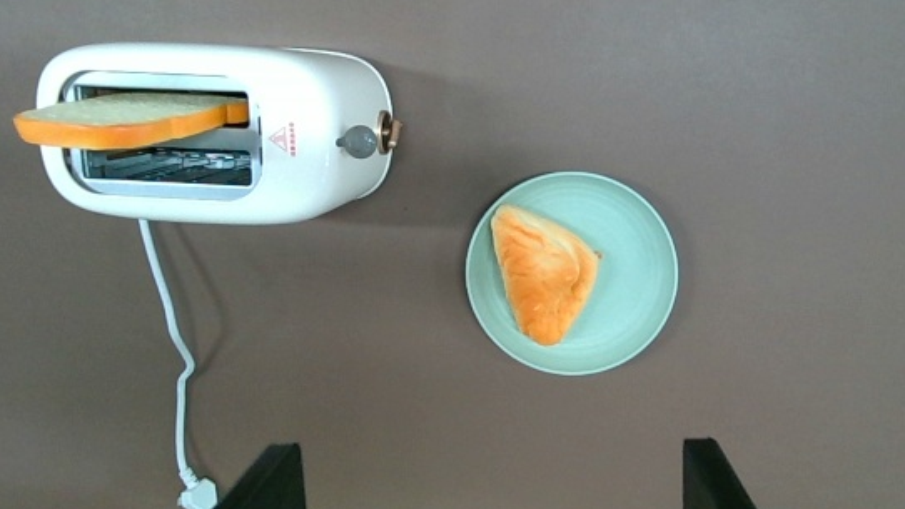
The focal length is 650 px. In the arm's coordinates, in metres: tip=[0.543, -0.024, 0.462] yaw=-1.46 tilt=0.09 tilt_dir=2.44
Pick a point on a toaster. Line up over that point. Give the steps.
Toaster: at (308, 171)
Where the gripper would land: (564, 177)
Offset right in the image: about -0.179 m
Offset up in the image: about 0.027 m
Image right, in the arm's axes = (cos(yaw), sin(yaw)) = (cos(-1.46), sin(-1.46)) = (0.111, -0.994)
Image up, in the arm's axes = (-sin(yaw), cos(yaw)) = (0.994, 0.111)
Move = offset right * image right + offset up * image up = -0.179 * (0.111, -0.994) + 0.027 * (0.994, 0.111) = (0.007, 0.181) m
Goal = tip + move = (0.543, -0.024) + (0.007, 0.181) = (0.550, 0.157) m
Distance to move = sqrt(0.007^2 + 0.181^2) = 0.181 m
Lined up to begin with (within 0.02 m)? 0.181 >= 0.02, so no
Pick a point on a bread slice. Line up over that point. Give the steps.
Bread slice: at (124, 117)
Where the gripper would land: (564, 177)
Offset right in the image: about -0.275 m
Offset up in the image: about 0.069 m
Image right, in the arm's axes = (cos(yaw), sin(yaw)) = (cos(-1.46), sin(-1.46)) = (0.111, -0.994)
Image up, in the arm's axes = (-sin(yaw), cos(yaw)) = (0.994, 0.111)
Move = offset right * image right + offset up * image up = -0.275 * (0.111, -0.994) + 0.069 * (0.994, 0.111) = (0.038, 0.281) m
Goal = tip + move = (0.543, -0.024) + (0.038, 0.281) = (0.581, 0.257) m
Distance to move = sqrt(0.038^2 + 0.281^2) = 0.284 m
Lined up to begin with (within 0.02 m)? 0.284 >= 0.02, so no
